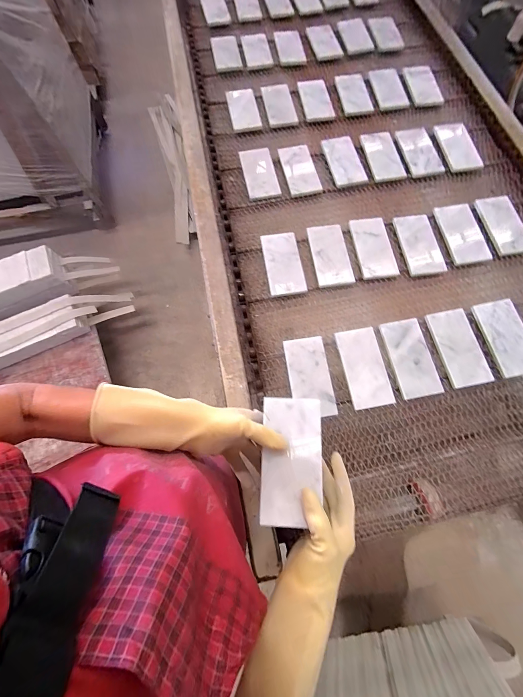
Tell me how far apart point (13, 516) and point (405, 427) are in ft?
1.822

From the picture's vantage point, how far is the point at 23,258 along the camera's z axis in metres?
1.105

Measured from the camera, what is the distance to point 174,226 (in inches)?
67.35

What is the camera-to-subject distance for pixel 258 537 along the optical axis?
17.74 inches

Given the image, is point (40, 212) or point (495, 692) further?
point (40, 212)

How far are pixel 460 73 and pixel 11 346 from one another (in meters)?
1.896

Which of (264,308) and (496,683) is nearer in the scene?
(264,308)

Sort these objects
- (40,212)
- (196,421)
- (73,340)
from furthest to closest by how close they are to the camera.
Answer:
(40,212), (73,340), (196,421)

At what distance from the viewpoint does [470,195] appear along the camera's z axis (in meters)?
0.700

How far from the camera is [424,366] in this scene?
20.95 inches

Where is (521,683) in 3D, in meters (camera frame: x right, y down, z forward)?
(1.236, 1.587, 1.272)

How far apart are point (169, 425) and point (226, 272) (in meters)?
0.395

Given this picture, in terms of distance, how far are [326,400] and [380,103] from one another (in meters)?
0.920

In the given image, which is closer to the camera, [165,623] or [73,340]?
[165,623]

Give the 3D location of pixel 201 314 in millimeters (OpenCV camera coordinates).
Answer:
(-325, -187, 1465)

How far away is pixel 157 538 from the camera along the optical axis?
0.696 feet

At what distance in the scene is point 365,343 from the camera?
1.796 ft

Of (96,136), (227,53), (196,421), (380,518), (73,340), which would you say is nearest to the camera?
(196,421)

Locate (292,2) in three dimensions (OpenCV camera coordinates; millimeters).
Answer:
(115, -1294, 1002)

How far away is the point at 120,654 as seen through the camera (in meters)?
0.143

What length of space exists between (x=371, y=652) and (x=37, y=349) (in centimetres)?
162.9

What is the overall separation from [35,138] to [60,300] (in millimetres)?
670

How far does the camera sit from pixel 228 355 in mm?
553
